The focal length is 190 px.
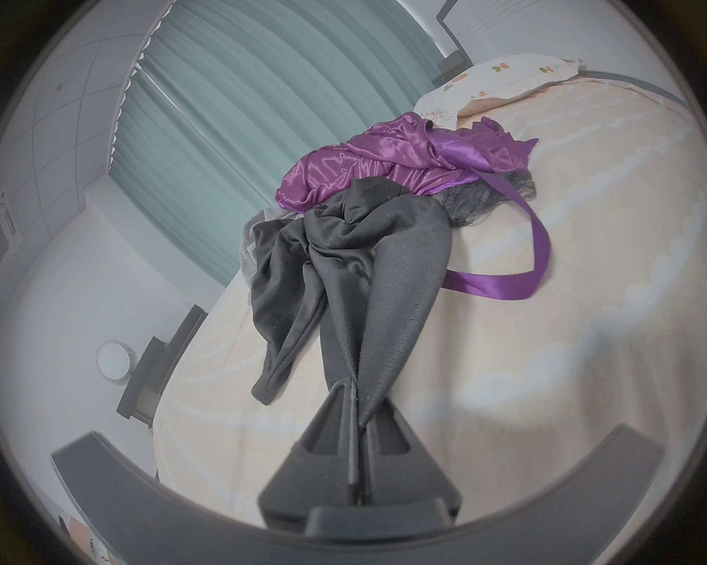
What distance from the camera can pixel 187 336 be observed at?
183.9 centimetres

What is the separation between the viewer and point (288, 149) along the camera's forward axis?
1183 millimetres

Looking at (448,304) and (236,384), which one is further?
(236,384)

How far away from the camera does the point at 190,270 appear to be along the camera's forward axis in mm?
2084

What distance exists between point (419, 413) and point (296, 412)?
9.2 cm

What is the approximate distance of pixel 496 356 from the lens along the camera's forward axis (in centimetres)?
6.9

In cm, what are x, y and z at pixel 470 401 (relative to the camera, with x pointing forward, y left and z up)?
(6.5, -5.0, -5.0)

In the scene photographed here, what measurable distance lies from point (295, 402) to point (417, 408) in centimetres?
9.4

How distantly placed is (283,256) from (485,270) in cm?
21.2

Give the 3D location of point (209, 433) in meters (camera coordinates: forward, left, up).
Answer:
(0.172, 0.189, -0.199)

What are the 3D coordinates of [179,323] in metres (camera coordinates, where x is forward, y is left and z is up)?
(1.928, 2.268, -0.535)

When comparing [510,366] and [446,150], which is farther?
[446,150]

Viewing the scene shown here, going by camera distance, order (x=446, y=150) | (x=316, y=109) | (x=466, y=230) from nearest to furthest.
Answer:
(x=466, y=230) < (x=446, y=150) < (x=316, y=109)

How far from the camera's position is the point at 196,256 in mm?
2057

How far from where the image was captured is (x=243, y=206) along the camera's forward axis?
60.53 inches

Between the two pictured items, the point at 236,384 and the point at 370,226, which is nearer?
the point at 370,226

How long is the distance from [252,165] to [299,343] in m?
1.673

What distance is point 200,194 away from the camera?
1.456 meters

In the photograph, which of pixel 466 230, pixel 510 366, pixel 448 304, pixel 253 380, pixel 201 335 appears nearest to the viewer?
pixel 510 366

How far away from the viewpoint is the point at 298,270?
0.225 meters

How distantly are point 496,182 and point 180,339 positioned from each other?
2.841m

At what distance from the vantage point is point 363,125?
1038 mm
